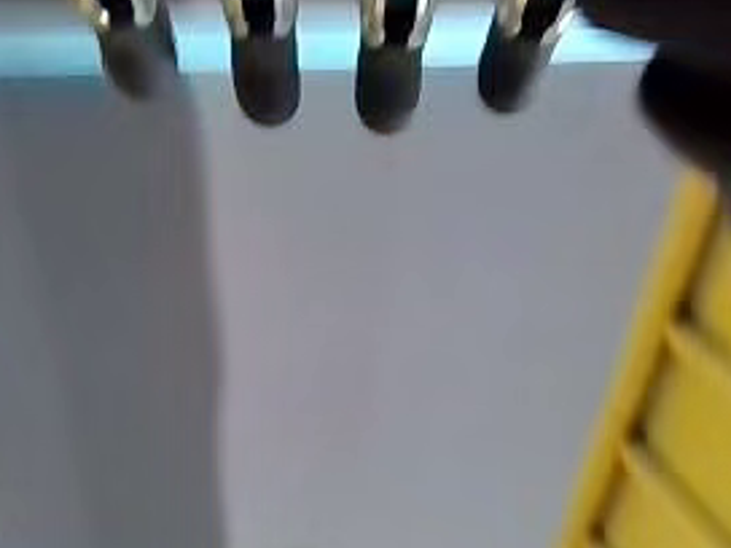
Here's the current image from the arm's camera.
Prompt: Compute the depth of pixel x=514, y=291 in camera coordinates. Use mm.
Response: The depth is 885 millimetres.

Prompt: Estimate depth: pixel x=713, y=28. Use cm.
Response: Roughly 6.3 centimetres.

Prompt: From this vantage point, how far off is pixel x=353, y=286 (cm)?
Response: It's about 83.7 centimetres away.

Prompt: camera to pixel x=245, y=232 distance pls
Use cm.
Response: I'd estimate 78.4 centimetres.

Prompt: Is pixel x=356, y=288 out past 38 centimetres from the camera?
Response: yes

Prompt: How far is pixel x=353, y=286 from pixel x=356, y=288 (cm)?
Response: About 0.5 centimetres, straight-line.

